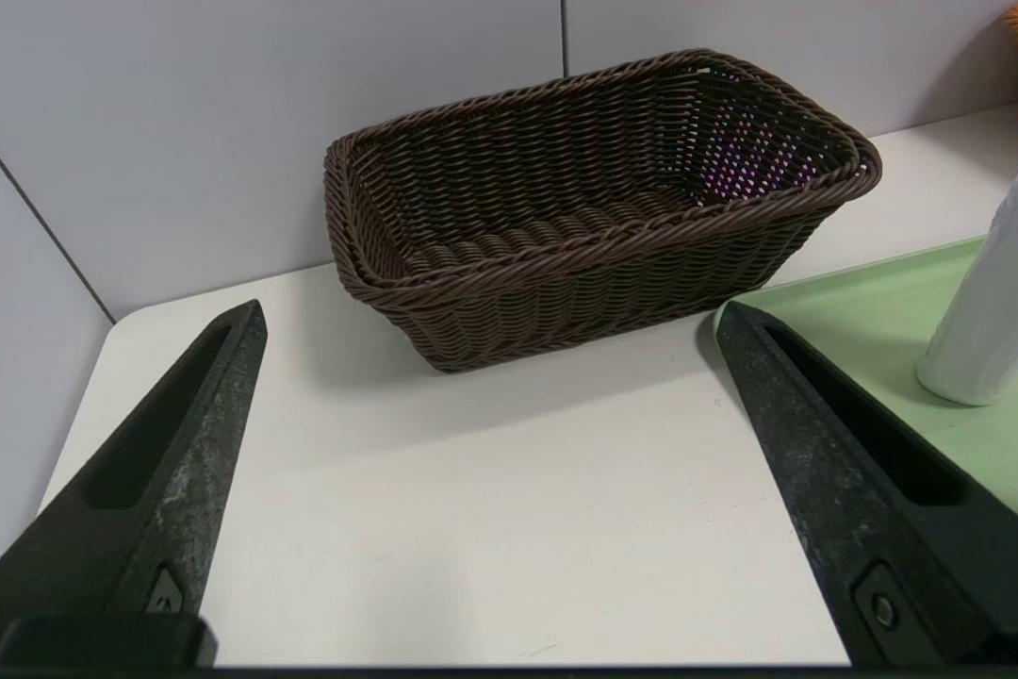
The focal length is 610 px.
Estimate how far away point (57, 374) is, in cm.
43.4
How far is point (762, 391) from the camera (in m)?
0.104
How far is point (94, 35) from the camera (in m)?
0.379
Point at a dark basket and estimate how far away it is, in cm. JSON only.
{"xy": [594, 199], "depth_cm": 48.4}
